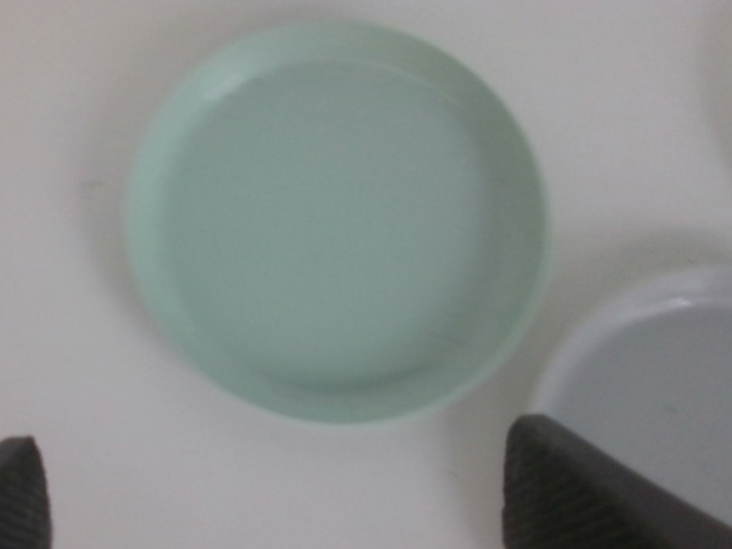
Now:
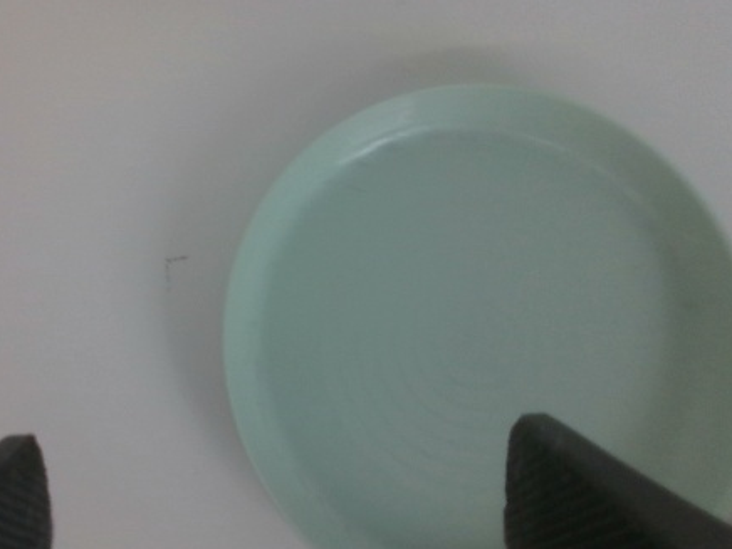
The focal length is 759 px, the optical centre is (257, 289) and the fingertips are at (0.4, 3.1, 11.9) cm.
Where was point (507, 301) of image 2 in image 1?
[357, 192]
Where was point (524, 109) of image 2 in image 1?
[353, 38]
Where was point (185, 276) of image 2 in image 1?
[101, 195]
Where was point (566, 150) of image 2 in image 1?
[391, 68]
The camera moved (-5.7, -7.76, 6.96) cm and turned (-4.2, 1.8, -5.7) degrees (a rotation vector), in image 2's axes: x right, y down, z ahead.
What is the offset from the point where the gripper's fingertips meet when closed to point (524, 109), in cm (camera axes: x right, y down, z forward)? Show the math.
Match in image 1: (353, 38)
Lens distortion: small
Without the rotation = (353, 38) rotated by (4.2, -1.8, 5.7) degrees = (359, -14)
Shift in x = 359 − 524 = -165 px
Pixels from centre = 359 − 257 = 102 px
Depth = (focal length × move right − pixels from centre × move ahead) / shift = (759 × (-5.7) − 102 × 6.96) / (-165) = (-4326.3 − 709.92) / (-165) = -5036.22 / (-165) = 30.5 cm
Right of the camera = (x − centre x) × depth / focal length = (524 − 257) × 30.5 / 759 = 10.7 cm
Down from the camera = (y − centre y) × depth / focal length = (109 − 289) × 30.5 / 759 = -7.2 cm
Offset = (right, down, depth) − fingertips = (10.7, -7.2, 30.5) − (0.4, 3.1, 11.9) = (10.3, -10.3, 18.6) cm
Would the fingertips close on that exact spot? no
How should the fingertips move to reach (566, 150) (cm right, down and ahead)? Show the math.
Match in image 1: (391, 68)
Lens distortion: small
Without the rotation = (391, 68) rotated by (4.2, -1.8, 5.7) degrees = (394, 21)
Shift in x = 394 − 566 = -172 px
Pixels from centre = 394 − 257 = 137 px
Depth = (focal length × move right − pixels from centre × move ahead) / shift = (759 × (-5.7) − 137 × 6.96) / (-172) = (-4326.3 − 953.52) / (-172) = -5279.82 / (-172) = 30.7 cm
Right of the camera = (x − centre x) × depth / focal length = (566 − 257) × 30.7 / 759 = 12.5 cm
Down from the camera = (y − centre y) × depth / focal length = (150 − 289) × 30.7 / 759 = -5.6 cm
Offset = (right, down, depth) − fingertips = (12.5, -5.6, 30.7) − (0.4, 3.1, 11.9) = (12.1, -8.7, 18.8) cm
Would the fingertips close on that exact spot? no
